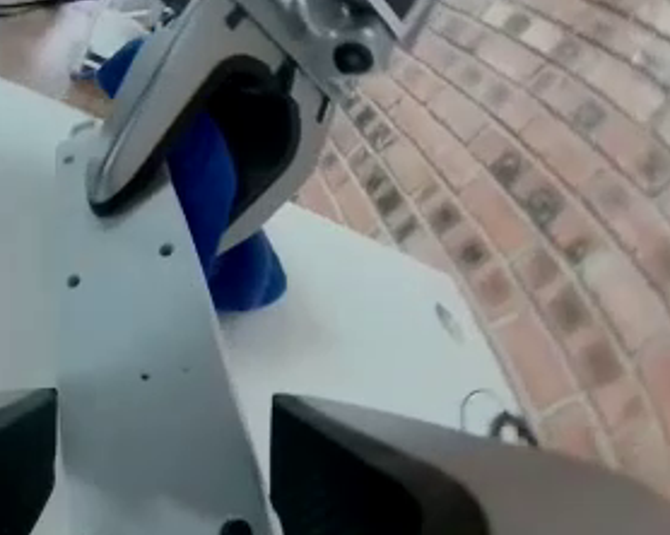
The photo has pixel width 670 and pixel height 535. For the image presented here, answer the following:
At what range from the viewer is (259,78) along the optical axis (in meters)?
0.135

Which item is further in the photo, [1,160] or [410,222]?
[410,222]

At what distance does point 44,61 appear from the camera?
49.60 inches

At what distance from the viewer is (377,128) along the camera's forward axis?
28.84 inches

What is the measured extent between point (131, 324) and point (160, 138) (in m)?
0.066

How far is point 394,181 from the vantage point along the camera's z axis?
2.220ft

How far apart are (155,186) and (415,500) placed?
0.400ft

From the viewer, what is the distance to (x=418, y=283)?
454mm

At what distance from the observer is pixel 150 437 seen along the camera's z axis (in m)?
0.085

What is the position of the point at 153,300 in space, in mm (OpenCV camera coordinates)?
(-55, 12, 104)

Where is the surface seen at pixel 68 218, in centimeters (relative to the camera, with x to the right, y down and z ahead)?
(-10.0, -1.7, 11.3)

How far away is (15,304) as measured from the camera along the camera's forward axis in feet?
0.346

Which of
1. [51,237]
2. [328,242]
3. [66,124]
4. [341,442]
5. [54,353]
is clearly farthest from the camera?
[328,242]

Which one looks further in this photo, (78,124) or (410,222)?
(410,222)

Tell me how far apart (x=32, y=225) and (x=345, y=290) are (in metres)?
0.243

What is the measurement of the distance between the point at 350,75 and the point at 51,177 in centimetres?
16.4

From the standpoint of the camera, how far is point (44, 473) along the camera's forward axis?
8.1cm

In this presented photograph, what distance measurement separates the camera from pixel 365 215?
70.3 centimetres

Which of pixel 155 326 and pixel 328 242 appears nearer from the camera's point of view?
pixel 155 326

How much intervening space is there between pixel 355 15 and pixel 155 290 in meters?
0.133

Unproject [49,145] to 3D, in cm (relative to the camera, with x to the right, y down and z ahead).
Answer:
(-16.1, -7.0, 15.7)

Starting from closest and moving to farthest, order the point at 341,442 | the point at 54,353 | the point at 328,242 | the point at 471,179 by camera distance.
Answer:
the point at 341,442 → the point at 54,353 → the point at 328,242 → the point at 471,179

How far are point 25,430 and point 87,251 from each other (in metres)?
0.065
